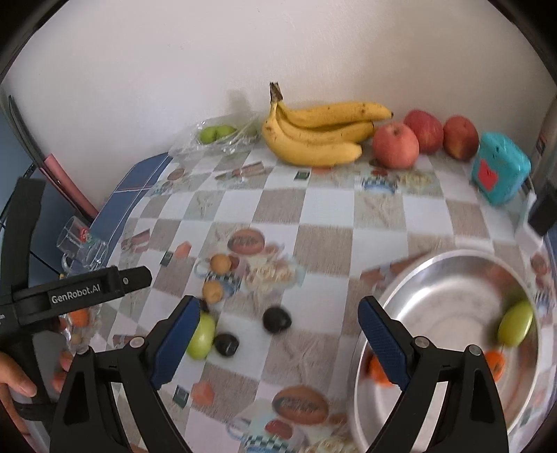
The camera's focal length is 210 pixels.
* **farther item, pixel 412,198 vs the green fruit at 201,336:** pixel 412,198
* **proximity winner the steel bowl at 435,279 vs pixel 422,213:** the steel bowl at 435,279
* **pixel 399,331 z distance from camera:** 74 millimetres
* **Distance (the steel bowl at 435,279, the green fruit at 201,336):** 238 millimetres
